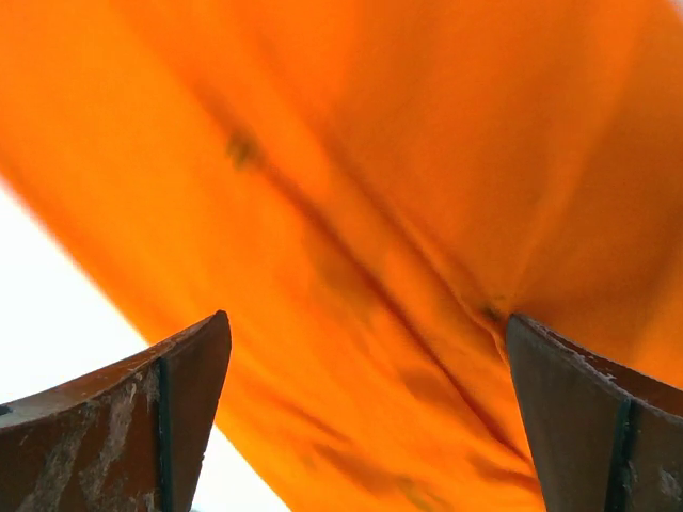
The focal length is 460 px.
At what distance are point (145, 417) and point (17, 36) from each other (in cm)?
15.9

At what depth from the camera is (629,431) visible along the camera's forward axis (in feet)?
0.24

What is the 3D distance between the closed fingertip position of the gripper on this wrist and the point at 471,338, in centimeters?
3.7

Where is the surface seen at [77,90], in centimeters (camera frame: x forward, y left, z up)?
(17.6, 9.6, 6.1)

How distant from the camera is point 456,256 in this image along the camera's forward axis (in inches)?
5.71

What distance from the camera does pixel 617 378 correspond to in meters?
0.09

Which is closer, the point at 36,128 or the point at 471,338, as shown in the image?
the point at 471,338

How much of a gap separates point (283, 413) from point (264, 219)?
9.1cm

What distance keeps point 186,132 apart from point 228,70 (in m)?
0.03

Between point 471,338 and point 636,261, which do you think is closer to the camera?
point 636,261

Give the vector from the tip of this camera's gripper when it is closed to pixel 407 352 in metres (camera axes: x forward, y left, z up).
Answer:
(0.018, -0.015, -0.014)

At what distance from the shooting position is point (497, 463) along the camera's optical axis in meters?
0.17

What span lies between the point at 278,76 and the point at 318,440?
0.491ft

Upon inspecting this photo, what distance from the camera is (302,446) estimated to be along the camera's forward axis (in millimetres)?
210

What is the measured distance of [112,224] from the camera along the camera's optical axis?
19.8cm

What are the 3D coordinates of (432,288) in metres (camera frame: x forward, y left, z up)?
(0.153, -0.031, -0.011)

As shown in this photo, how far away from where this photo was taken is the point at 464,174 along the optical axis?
134mm

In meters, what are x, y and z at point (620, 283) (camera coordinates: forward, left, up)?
(0.128, -0.082, -0.008)

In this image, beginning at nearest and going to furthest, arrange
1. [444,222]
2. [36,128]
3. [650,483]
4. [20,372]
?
1. [650,483]
2. [444,222]
3. [36,128]
4. [20,372]

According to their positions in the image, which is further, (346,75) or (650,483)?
(346,75)

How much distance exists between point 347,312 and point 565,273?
0.08 meters

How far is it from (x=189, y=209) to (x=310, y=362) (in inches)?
2.97

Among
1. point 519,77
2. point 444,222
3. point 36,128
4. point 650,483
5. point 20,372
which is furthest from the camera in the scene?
point 20,372

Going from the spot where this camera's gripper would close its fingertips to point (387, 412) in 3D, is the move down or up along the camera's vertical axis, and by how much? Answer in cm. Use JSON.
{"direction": "down", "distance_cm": 4.1}

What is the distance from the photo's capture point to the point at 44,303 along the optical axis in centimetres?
24.4

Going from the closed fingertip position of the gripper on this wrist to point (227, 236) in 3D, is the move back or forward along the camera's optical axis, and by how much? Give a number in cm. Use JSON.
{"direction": "forward", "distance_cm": 2.9}

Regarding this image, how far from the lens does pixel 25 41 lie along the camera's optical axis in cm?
17.7
